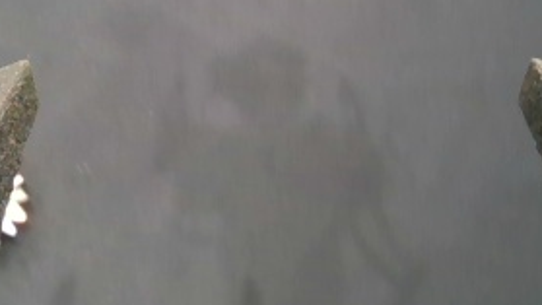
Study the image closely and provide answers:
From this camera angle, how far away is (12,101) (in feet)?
0.360

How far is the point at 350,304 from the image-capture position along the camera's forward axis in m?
0.387

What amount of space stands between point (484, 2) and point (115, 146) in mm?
284

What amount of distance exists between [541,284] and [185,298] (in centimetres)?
22.7

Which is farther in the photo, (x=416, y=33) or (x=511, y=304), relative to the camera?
(x=416, y=33)

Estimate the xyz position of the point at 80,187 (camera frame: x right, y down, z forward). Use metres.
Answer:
(-0.112, 0.020, 0.365)

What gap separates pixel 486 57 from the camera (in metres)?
0.453

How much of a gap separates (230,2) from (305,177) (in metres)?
0.127

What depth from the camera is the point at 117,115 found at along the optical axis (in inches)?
14.97

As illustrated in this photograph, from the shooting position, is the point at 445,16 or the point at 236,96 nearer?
the point at 236,96

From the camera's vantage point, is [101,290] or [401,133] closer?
[101,290]

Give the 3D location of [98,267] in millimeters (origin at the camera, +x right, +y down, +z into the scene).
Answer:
(-99, 65, 357)

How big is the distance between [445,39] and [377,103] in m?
0.074

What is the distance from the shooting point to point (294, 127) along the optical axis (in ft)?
1.332

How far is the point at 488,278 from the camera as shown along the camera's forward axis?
0.412 meters

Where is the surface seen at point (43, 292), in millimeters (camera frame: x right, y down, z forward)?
(-126, 78, 346)

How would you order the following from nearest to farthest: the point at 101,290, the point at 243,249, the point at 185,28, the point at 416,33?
the point at 101,290 → the point at 243,249 → the point at 185,28 → the point at 416,33

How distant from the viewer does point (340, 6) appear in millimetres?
436

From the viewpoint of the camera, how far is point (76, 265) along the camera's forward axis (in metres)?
0.354

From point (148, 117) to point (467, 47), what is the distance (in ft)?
0.752

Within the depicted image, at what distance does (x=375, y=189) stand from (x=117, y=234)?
16.3cm

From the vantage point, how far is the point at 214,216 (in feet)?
1.246

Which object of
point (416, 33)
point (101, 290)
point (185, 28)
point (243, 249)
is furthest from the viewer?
point (416, 33)
